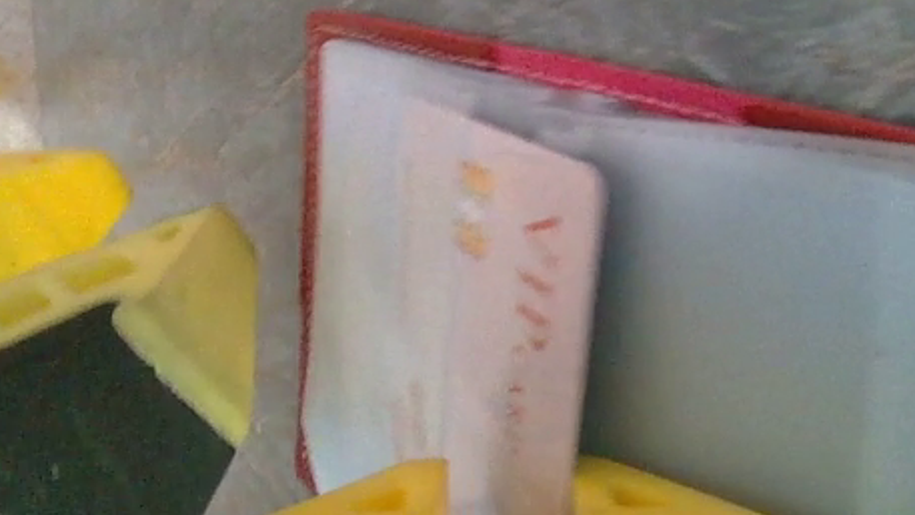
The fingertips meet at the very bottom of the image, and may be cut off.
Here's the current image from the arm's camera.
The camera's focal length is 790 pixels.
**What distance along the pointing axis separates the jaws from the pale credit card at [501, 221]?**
Roughly 1.6 centimeters.

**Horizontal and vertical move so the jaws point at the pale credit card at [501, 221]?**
0.1 centimeters left and 2.8 centimeters up to line up with the pale credit card at [501, 221].

